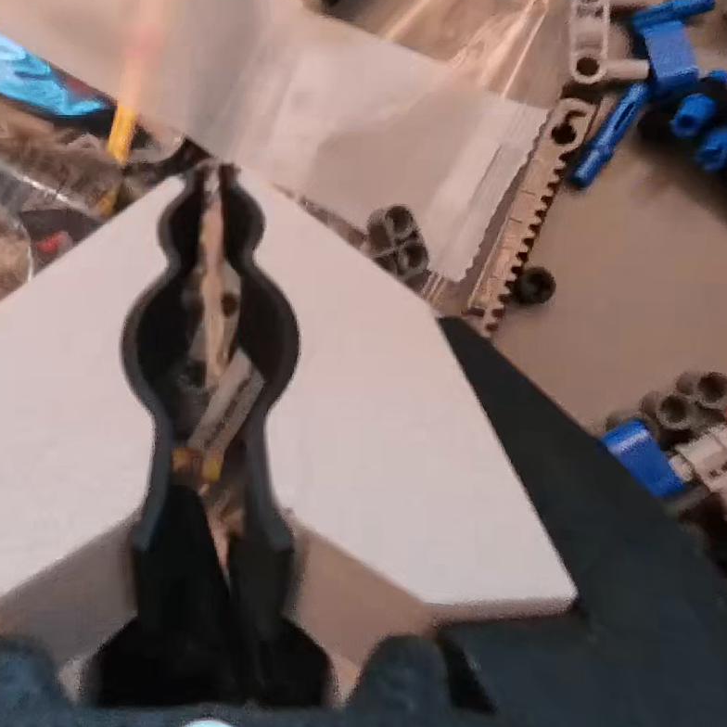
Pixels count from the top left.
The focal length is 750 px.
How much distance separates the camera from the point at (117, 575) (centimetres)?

7.0 cm

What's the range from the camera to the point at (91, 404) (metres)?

0.079 m

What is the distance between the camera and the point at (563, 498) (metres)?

0.080 m

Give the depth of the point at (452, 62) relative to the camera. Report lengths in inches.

6.5 in

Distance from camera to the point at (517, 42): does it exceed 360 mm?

no

